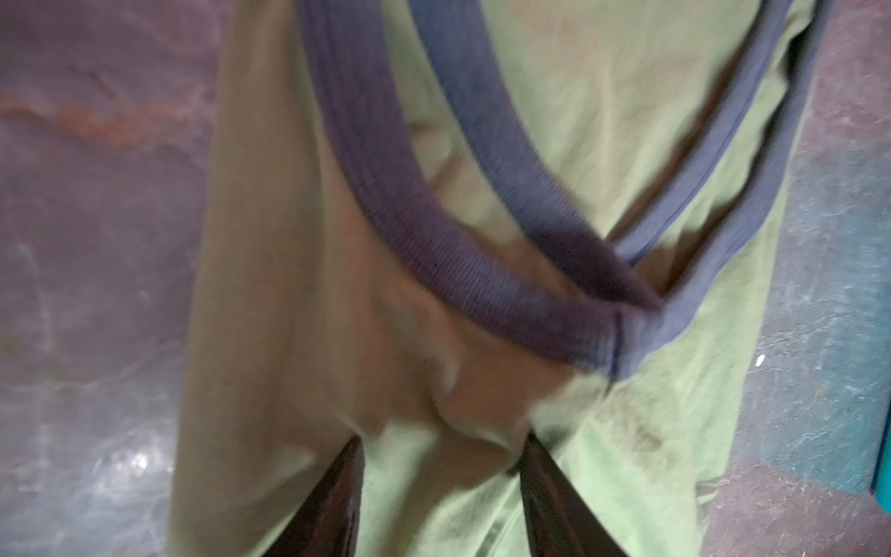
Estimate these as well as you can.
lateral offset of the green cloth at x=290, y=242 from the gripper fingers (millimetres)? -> Left by 39 mm
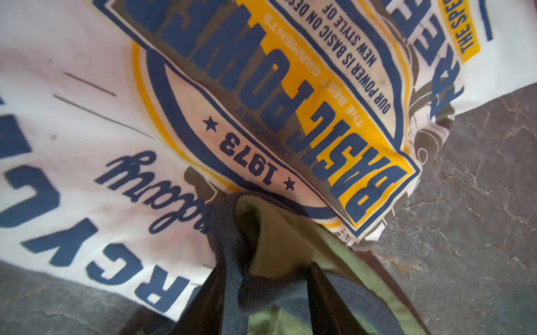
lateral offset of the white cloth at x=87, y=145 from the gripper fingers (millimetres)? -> Left by 76 mm
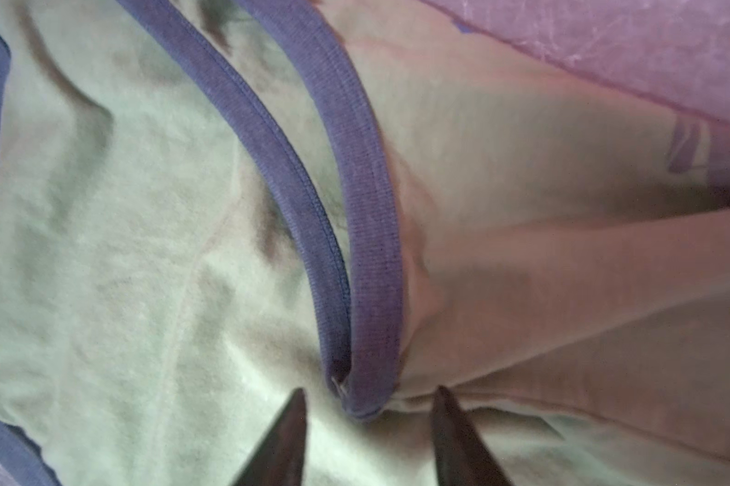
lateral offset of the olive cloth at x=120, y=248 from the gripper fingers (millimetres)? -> Left by 104 mm
